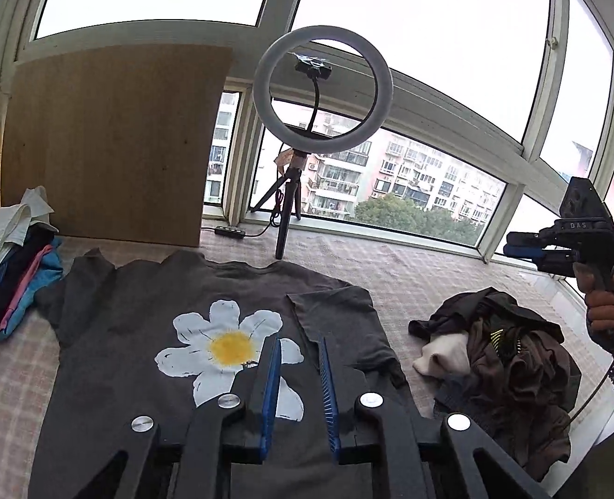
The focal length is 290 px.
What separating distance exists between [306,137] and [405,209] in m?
0.445

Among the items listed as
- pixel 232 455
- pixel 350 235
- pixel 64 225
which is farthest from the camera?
pixel 350 235

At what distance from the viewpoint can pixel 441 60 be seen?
61.0 cm

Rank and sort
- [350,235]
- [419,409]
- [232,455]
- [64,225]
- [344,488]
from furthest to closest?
[350,235], [64,225], [419,409], [344,488], [232,455]

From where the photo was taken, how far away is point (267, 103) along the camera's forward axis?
0.482 m

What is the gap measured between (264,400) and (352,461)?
31 millimetres

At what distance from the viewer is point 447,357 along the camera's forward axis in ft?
1.284

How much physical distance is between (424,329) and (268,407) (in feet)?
1.637

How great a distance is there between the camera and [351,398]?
0.077m

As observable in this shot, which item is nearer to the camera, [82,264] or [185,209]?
[82,264]

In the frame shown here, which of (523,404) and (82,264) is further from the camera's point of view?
(82,264)

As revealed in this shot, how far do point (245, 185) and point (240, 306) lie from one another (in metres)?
0.330

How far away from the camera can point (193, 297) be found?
446 millimetres

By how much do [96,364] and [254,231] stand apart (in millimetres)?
496

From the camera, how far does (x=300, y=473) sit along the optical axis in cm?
24.4

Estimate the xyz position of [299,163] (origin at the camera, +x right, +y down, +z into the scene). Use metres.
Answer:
(-0.016, -0.180, 0.584)

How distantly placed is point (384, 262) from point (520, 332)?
1.353 feet

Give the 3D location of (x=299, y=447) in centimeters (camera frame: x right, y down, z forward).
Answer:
(-0.8, 22.8, 27.4)

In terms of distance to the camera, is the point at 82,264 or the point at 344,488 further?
the point at 82,264

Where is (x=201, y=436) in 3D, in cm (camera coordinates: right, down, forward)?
(-2.6, 4.6, 5.6)

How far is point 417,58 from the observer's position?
605mm

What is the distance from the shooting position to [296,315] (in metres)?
0.476

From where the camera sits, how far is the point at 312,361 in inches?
15.67
